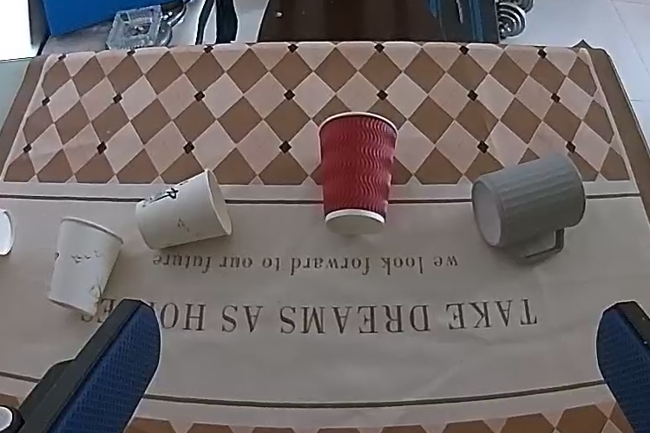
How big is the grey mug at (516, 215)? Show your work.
Actual span ≈ 12.0 cm
Opposite edges: (478, 227), (584, 195)
Span in the image = √((584 − 478)² + (227 − 195)²) = 111 px
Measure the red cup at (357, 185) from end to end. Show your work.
Actual span ≈ 13.0 cm
Opposite edges: (357, 113), (357, 234)
Span in the image = 234 − 113 = 121 px
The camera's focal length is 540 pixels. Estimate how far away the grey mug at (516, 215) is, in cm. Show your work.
Distance from the camera = focal length × actual span ÷ span in the image = 540 × 12.0 ÷ 111 = 58.4 cm
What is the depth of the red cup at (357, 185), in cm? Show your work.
Distance from the camera = focal length × actual span ÷ span in the image = 540 × 13.0 ÷ 121 = 58.0 cm
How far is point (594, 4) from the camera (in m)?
2.084
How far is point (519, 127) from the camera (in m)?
0.693
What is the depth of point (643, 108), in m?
1.740
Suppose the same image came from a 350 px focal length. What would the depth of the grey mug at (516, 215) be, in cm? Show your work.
Distance from the camera = focal length × actual span ÷ span in the image = 350 × 12.0 ÷ 111 = 37.8 cm
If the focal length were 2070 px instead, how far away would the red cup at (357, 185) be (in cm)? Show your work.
Distance from the camera = focal length × actual span ÷ span in the image = 2070 × 13.0 ÷ 121 = 222.4 cm
